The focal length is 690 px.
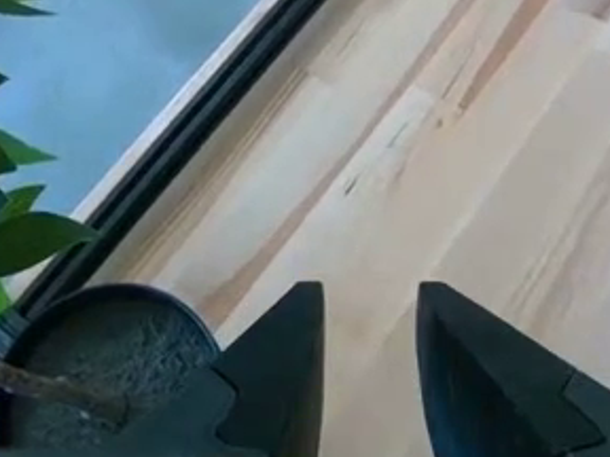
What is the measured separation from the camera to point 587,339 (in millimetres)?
395

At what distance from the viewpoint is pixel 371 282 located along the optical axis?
0.431 meters

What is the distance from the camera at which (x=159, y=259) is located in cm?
46.3

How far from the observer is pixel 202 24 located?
161.9 centimetres

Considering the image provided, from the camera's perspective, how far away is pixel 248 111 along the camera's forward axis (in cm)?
49.4

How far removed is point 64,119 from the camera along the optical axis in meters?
1.595

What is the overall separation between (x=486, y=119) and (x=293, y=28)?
0.526 feet

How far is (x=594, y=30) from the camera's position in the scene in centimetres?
46.9

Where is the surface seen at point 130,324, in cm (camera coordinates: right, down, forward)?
(-9.0, 4.9, 35.8)

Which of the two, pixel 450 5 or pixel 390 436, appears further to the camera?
pixel 450 5

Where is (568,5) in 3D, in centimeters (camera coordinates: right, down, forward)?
(18.9, -16.0, 48.1)

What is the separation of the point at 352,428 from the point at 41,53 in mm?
1558

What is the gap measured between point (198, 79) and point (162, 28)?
1233 millimetres

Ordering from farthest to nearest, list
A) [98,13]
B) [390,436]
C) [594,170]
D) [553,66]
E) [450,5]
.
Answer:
[98,13], [450,5], [553,66], [594,170], [390,436]

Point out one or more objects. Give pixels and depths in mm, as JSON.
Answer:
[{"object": "black round pot", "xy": [102, 364], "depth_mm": 354}]

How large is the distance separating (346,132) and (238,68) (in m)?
0.093

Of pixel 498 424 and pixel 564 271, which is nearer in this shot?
pixel 498 424

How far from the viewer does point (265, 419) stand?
0.064m
